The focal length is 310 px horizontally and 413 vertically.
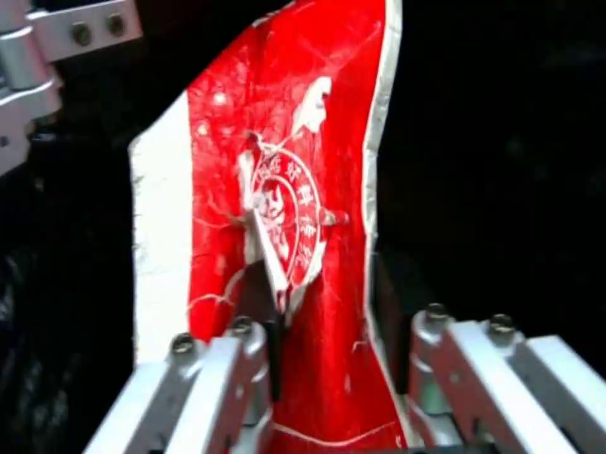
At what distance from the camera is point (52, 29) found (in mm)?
115

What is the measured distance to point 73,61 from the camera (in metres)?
0.124

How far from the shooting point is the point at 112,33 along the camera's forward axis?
0.124 m

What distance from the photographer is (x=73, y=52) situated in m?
0.121
